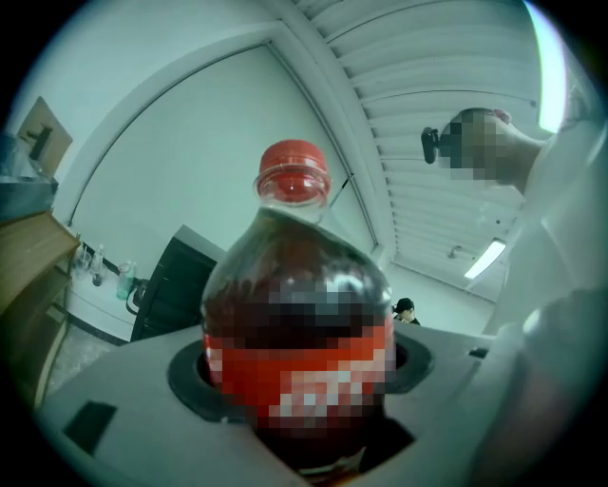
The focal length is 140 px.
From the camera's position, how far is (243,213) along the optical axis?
40.92 inches

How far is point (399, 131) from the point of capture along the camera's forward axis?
113.2 centimetres

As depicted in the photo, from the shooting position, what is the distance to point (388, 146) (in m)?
1.377

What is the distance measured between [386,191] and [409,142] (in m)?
0.862

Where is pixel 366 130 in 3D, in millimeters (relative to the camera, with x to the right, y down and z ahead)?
(696, -1281, 1298)

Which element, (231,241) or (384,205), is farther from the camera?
(384,205)

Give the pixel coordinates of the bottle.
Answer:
(298, 305)

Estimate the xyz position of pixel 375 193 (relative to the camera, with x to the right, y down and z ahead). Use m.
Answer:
(1.033, -0.735, 1.894)

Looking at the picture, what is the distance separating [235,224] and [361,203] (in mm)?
1808

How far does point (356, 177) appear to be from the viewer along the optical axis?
175.1cm

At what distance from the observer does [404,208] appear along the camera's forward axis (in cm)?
202.9

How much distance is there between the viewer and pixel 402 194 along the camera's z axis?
72.09 inches

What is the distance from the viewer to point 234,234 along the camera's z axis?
1.033 metres

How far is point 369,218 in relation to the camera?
234.5 cm

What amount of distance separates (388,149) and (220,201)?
1.876m

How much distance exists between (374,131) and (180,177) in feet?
6.297

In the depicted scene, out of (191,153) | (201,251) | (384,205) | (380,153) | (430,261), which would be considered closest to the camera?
(201,251)
